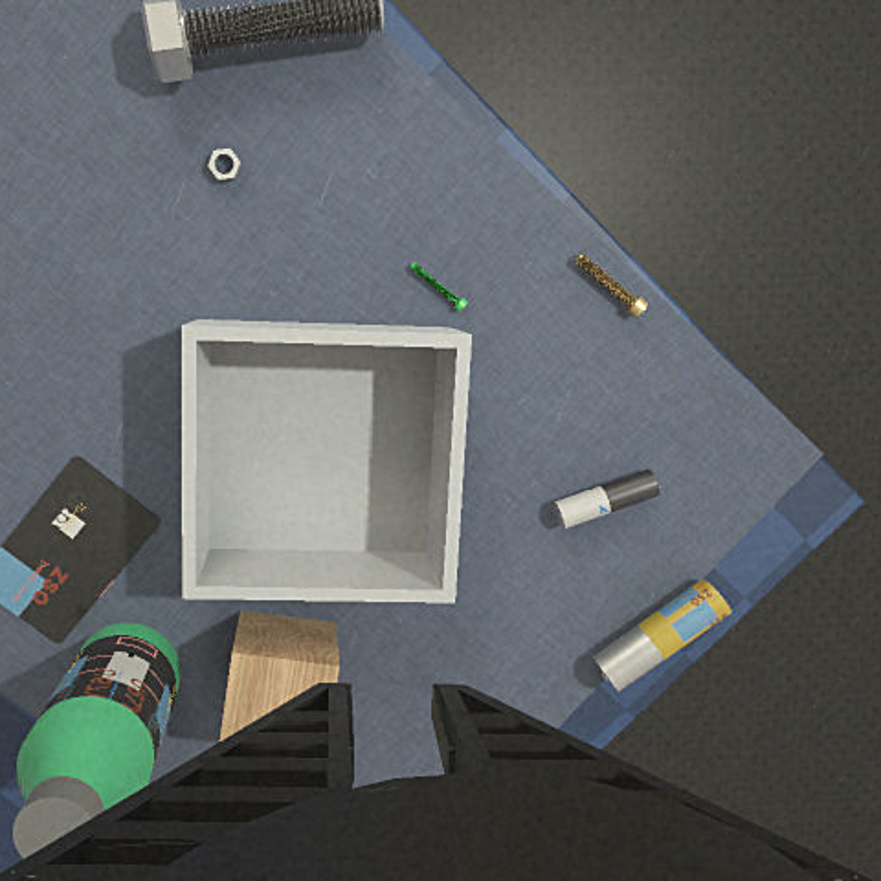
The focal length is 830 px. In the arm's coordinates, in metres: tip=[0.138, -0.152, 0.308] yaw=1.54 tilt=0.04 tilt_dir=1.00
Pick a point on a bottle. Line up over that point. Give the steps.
Bottle: pixel (96, 733)
Where the gripper would land: (333, 415)
Error right in the image: about -0.096 m
Error up in the image: about -0.114 m
Image right, in the arm's axes = (cos(yaw), sin(yaw)) = (cos(1.54), sin(1.54)) = (0.031, 1.000)
Image up, in the arm's axes = (-sin(yaw), cos(yaw)) = (-1.000, 0.031)
Move = error right * image right + error up * image up = -0.096 * (0.031, 1.000) + (-0.114) * (-1.000, 0.031) = (0.111, -0.100) m
New position = tip + move = (0.138, -0.152) + (0.111, -0.100) = (0.249, -0.252) m
Distance to move = sqrt(0.111^2 + (-0.100)^2) = 0.149 m
Lined up before moving (within 0.02 m)? 0.149 >= 0.02, so no
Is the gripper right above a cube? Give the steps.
Cube: pixel (276, 665)
Where the gripper would land: (333, 415)
Error right in the image: about -0.026 m
Error up in the image: about -0.108 m
Image right, in the arm's axes = (cos(yaw), sin(yaw)) = (cos(1.54), sin(1.54)) = (0.031, 1.000)
Image up, in the arm's axes = (-sin(yaw), cos(yaw)) = (-1.000, 0.031)
Move = error right * image right + error up * image up = -0.026 * (0.031, 1.000) + (-0.108) * (-1.000, 0.031) = (0.107, -0.029) m
New position = tip + move = (0.138, -0.152) + (0.107, -0.029) = (0.245, -0.181) m
Distance to move = sqrt(0.107^2 + (-0.029)^2) = 0.111 m
Lined up (within 0.02 m)? 0.111 >= 0.02, so no
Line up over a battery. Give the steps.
Battery: pixel (606, 498)
Where the gripper would land: (333, 415)
Error right in the image: about 0.135 m
Error up in the image: about -0.038 m
Image right, in the arm's axes = (cos(yaw), sin(yaw)) = (cos(1.54), sin(1.54)) = (0.031, 1.000)
Image up, in the arm's axes = (-sin(yaw), cos(yaw)) = (-1.000, 0.031)
Move = error right * image right + error up * image up = 0.135 * (0.031, 1.000) + (-0.038) * (-1.000, 0.031) = (0.042, 0.134) m
New position = tip + move = (0.138, -0.152) + (0.042, 0.134) = (0.180, -0.018) m
Distance to move = sqrt(0.042^2 + 0.134^2) = 0.140 m
Lined up before moving (within 0.02 m)? 0.140 >= 0.02, so no
